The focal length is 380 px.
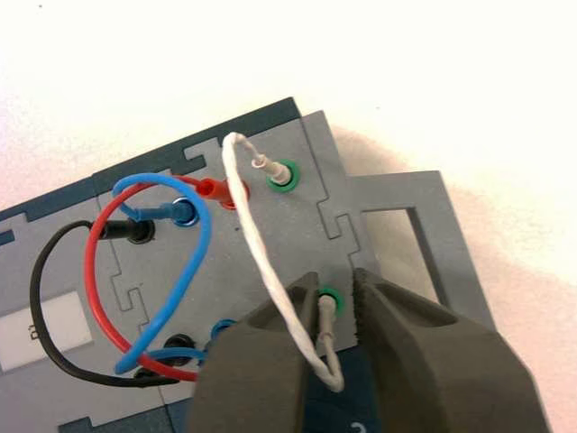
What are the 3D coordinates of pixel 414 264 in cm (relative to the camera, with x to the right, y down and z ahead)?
(8.0, 3.1, 23.9)

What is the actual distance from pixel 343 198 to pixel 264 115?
51mm

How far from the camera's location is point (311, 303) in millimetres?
104

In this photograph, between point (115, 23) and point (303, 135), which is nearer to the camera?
point (303, 135)

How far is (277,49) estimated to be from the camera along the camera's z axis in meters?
0.258

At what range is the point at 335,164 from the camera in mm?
165

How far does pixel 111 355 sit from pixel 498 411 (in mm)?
168

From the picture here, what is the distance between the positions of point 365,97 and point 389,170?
5.0cm

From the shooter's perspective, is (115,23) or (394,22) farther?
(115,23)

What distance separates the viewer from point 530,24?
230mm

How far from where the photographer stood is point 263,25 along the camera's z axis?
0.260 metres

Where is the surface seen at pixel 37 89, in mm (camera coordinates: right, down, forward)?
(-182, -92, 289)

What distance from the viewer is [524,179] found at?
23.0 cm

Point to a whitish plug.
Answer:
[328,318]

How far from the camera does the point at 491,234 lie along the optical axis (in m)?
0.233

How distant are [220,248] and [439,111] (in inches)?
6.48

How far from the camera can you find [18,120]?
291 mm

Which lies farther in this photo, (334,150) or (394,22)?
(394,22)

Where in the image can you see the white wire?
(256, 236)
